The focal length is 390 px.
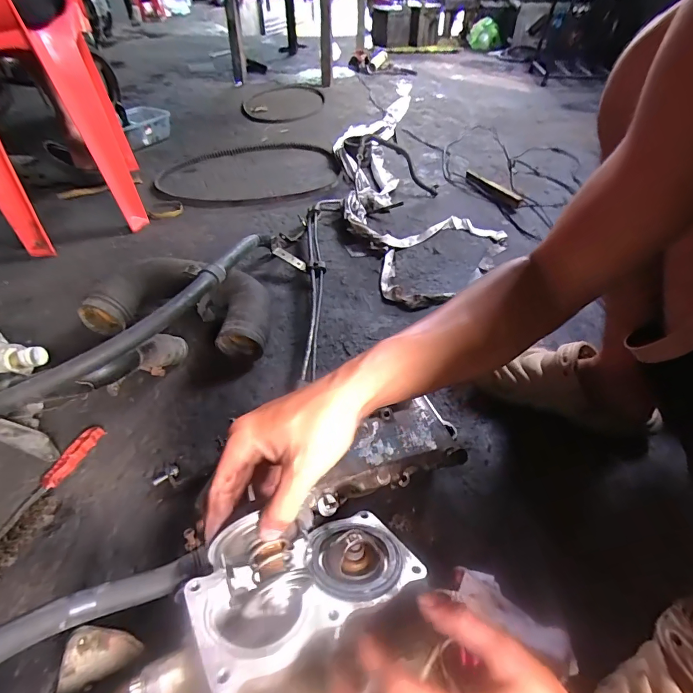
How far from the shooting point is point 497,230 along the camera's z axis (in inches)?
39.47

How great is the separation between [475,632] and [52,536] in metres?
0.509

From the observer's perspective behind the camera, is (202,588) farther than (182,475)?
No

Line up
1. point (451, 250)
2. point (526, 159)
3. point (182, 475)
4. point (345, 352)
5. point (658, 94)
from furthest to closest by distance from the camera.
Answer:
point (526, 159), point (451, 250), point (345, 352), point (182, 475), point (658, 94)

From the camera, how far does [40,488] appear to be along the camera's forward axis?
0.515m

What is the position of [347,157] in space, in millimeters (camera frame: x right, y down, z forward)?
(4, -600, 1253)

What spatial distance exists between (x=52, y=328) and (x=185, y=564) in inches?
24.40

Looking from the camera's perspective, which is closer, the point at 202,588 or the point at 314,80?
the point at 202,588

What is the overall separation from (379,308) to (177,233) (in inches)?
21.91

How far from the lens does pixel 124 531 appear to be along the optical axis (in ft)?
1.604

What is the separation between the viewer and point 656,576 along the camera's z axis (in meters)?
0.421

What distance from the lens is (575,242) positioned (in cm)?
30.2

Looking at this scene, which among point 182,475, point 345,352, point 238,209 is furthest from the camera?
point 238,209

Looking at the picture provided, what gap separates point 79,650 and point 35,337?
24.04 inches

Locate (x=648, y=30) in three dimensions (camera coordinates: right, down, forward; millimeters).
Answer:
(269, -282, 351)

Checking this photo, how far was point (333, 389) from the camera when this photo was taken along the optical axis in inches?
10.76

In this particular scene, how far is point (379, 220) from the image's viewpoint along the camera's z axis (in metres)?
1.026

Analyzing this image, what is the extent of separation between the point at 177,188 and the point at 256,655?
4.213 feet

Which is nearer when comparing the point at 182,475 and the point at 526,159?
the point at 182,475

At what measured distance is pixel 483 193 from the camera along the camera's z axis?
45.34 inches

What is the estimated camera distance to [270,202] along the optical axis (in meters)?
1.084

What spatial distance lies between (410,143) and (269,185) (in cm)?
57.6

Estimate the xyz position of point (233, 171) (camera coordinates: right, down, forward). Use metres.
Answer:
(-0.385, -0.597, 1.345)
